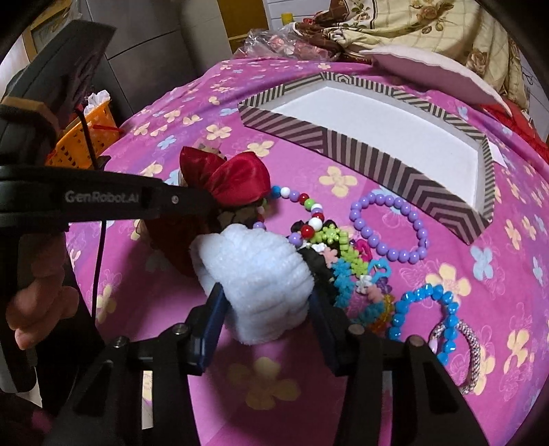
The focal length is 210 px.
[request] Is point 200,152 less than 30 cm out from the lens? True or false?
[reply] True.
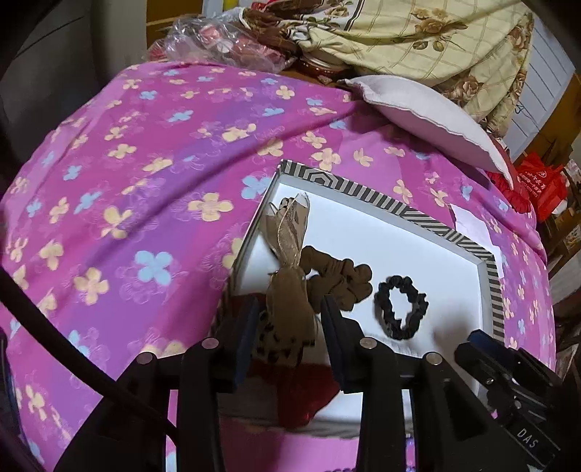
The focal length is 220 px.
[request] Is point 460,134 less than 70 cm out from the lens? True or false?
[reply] True.
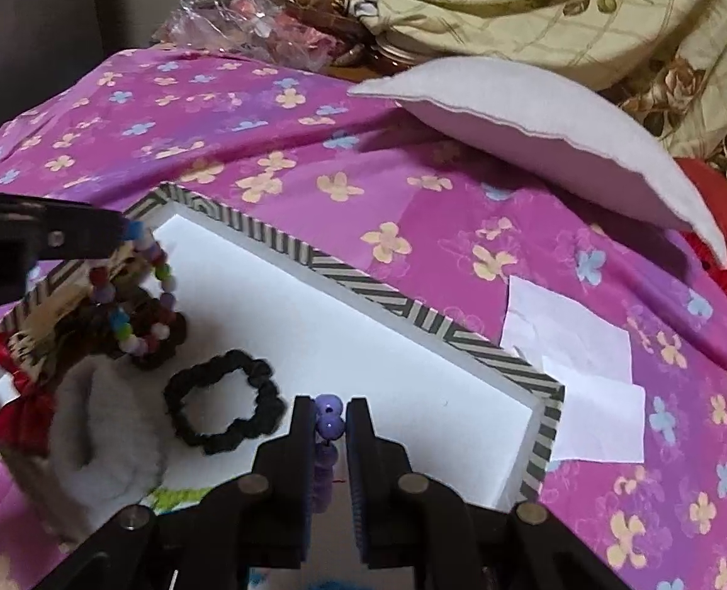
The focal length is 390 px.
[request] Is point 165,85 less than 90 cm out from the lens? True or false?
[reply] True.
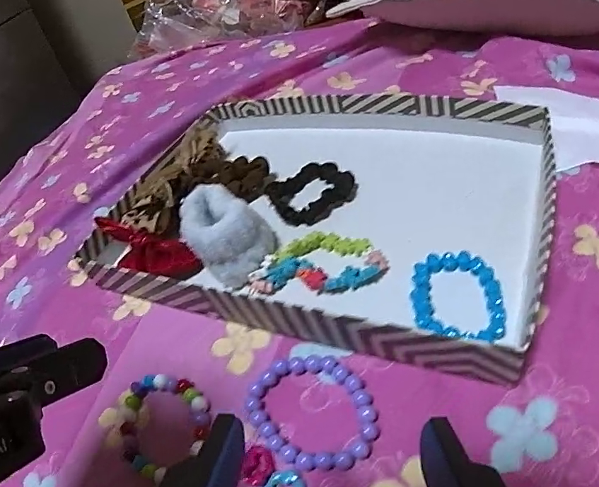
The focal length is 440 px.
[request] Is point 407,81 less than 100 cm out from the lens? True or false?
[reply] True.
